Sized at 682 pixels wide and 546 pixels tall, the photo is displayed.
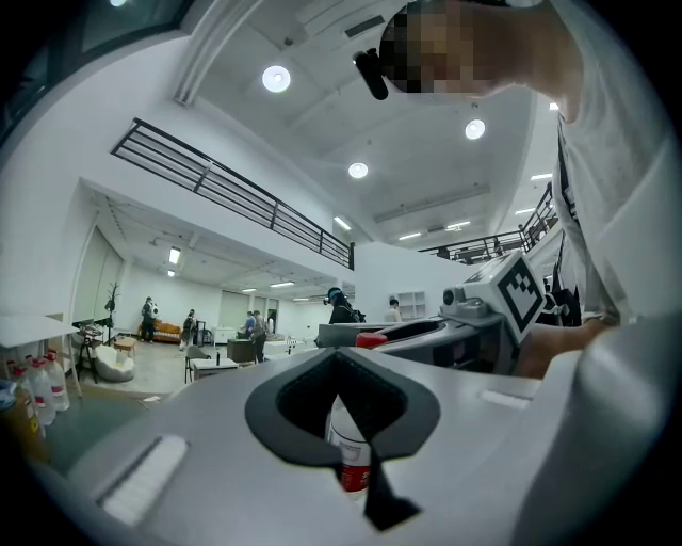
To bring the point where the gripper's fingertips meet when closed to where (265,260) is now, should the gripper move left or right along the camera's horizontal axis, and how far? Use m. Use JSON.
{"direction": "left", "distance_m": 1.666}

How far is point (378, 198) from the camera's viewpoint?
598.5cm

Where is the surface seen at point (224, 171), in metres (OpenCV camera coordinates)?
(-2.076, -1.840, 2.351)

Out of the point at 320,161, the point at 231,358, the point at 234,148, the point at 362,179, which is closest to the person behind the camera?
the point at 234,148

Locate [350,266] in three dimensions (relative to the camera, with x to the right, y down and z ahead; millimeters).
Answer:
(491, -128, 5525)

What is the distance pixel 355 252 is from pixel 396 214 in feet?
9.76

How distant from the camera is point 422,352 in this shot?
0.400ft

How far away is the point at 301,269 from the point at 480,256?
6.22 meters

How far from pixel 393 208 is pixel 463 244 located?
10.418 ft

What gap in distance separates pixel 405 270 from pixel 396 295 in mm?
771

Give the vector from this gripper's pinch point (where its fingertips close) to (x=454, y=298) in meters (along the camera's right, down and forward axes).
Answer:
(0.128, -0.021, 0.048)

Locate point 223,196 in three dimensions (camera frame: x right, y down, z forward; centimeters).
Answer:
(-195.5, -127.1, 231.1)

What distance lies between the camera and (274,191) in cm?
337.5

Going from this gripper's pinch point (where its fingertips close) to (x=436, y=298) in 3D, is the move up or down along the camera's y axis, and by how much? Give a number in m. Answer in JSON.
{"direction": "down", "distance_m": 0.672}

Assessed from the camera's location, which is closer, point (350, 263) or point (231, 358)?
point (231, 358)

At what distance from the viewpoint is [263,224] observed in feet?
9.98

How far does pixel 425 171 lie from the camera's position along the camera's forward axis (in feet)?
14.79

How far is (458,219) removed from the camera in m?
6.35

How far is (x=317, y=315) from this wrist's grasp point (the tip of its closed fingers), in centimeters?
690.5

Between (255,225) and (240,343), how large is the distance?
3.61 meters

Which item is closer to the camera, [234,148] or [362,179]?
[234,148]

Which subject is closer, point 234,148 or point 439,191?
point 234,148

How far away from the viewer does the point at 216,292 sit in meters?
5.53

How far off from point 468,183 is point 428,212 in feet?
6.85

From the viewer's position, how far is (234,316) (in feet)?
17.80

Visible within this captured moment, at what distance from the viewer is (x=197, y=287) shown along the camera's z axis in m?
4.98

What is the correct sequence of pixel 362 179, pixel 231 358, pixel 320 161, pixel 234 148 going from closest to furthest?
pixel 234 148 < pixel 231 358 < pixel 320 161 < pixel 362 179
